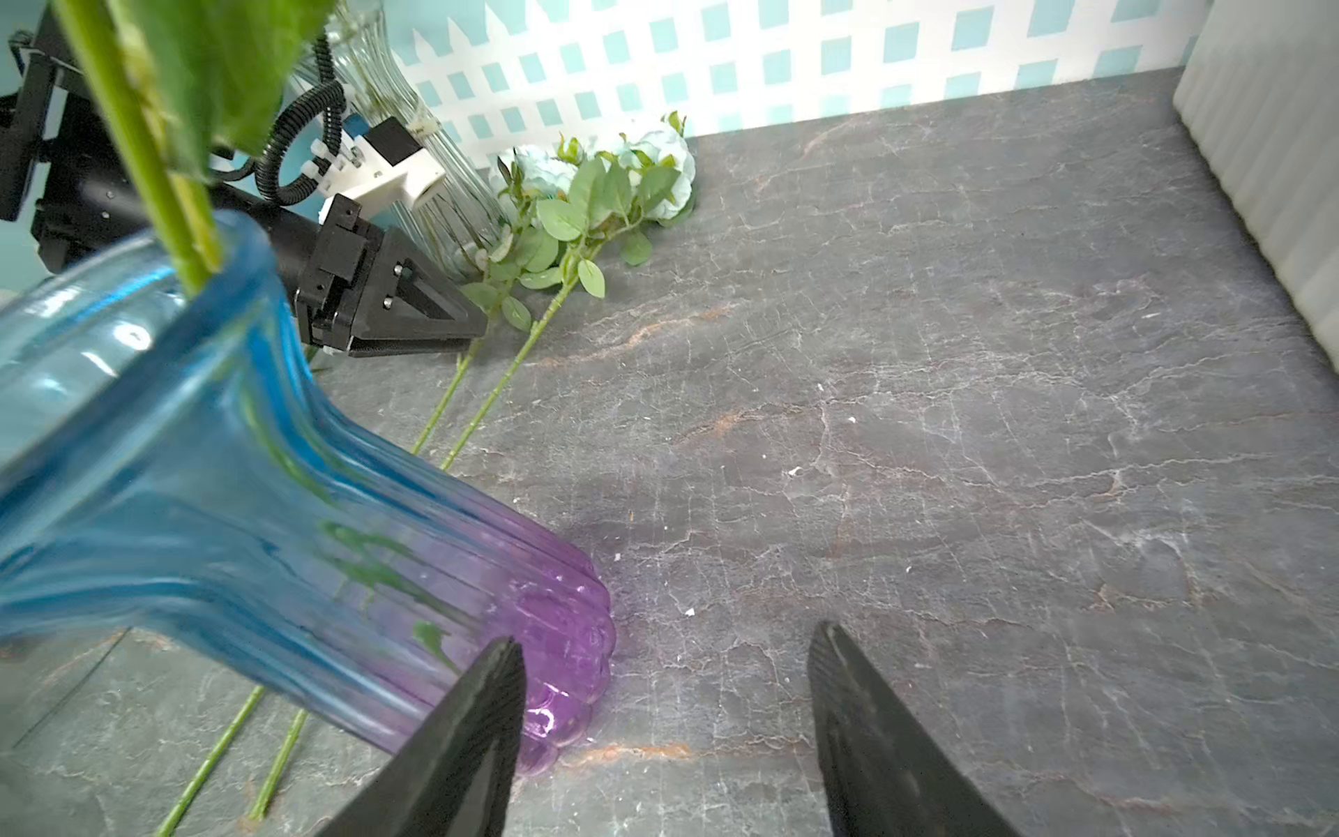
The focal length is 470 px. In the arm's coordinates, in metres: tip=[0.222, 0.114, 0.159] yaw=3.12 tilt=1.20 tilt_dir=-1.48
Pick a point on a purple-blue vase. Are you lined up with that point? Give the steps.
Purple-blue vase: at (206, 513)
Going straight down, the gripper lands at: (756, 766)
Gap right in the picture ≈ -0.082 m
Gap up in the picture ≈ 0.021 m
Picture right, in the arm's axes = (cos(yaw), sin(yaw)) = (cos(3.12), sin(3.12)) = (-1.000, 0.022)
Picture up, in the arm's axes = (-sin(yaw), cos(yaw)) = (-0.022, -1.000)
Move = gap right × picture right + gap up × picture up = -0.082 × (-1.000, 0.022) + 0.021 × (-0.022, -1.000) = (0.082, -0.023) m
Goal = tip + move = (0.222, 0.114) + (0.082, -0.023) = (0.304, 0.091) m
Length of the move = √(0.082² + (-0.023)²) = 0.085 m
Lined up (within 0.02 m)? 0.085 ≥ 0.02, so no
